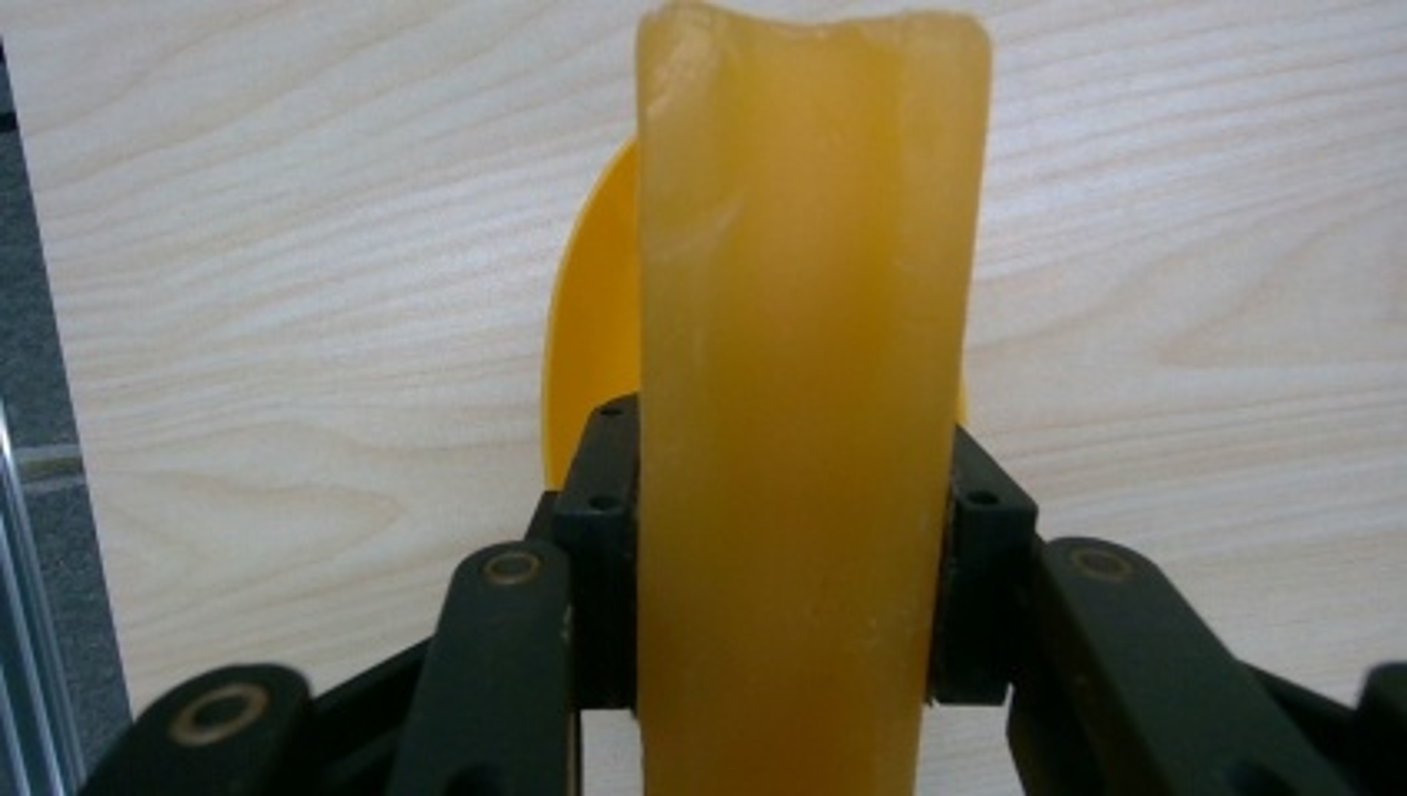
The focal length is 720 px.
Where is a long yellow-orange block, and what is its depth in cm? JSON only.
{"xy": [814, 124], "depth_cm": 6.2}
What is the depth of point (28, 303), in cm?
88.0
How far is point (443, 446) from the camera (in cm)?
19.4
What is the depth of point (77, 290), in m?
0.198
